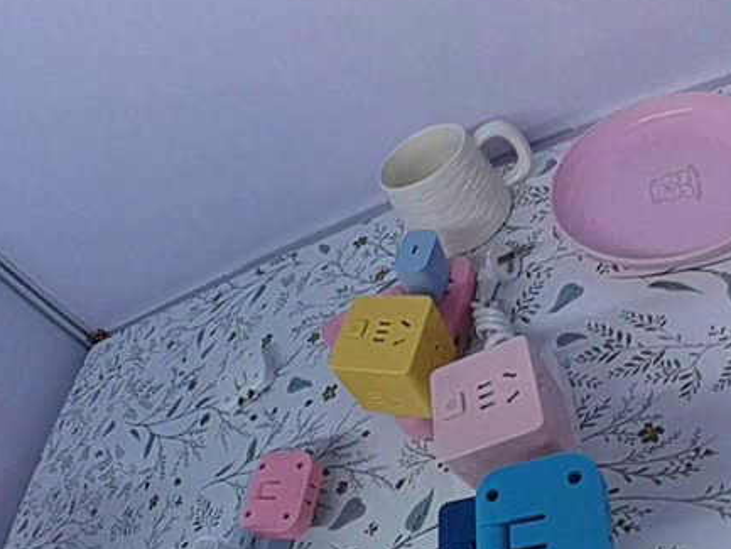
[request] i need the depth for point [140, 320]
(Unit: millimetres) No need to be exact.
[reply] 919
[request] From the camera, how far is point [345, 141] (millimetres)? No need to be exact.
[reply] 633
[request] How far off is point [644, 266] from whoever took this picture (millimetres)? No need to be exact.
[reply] 359
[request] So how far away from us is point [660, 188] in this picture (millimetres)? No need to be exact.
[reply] 413
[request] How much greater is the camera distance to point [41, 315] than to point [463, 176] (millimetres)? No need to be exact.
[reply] 480
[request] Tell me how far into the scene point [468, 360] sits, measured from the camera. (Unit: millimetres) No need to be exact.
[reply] 304
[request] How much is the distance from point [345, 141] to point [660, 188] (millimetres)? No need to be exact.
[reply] 346
